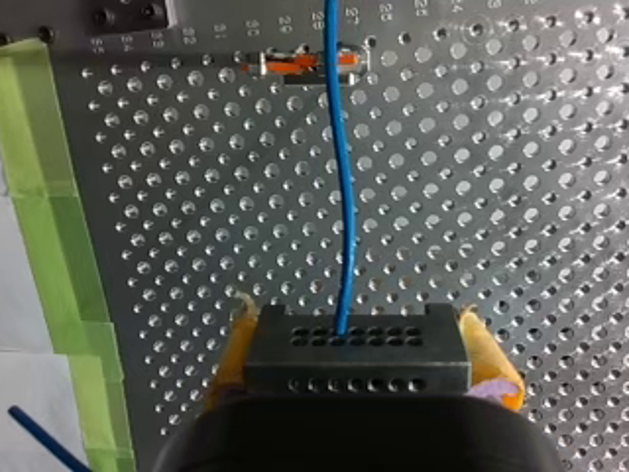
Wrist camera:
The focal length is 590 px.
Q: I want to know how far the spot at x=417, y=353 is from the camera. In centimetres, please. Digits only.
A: 10
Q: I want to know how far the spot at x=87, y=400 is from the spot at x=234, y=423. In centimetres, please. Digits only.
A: 42
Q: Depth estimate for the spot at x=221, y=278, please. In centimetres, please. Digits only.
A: 41
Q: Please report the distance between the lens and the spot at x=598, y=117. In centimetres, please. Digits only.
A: 34
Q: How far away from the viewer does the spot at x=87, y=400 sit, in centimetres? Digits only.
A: 46
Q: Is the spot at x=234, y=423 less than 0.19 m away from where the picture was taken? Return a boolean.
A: True
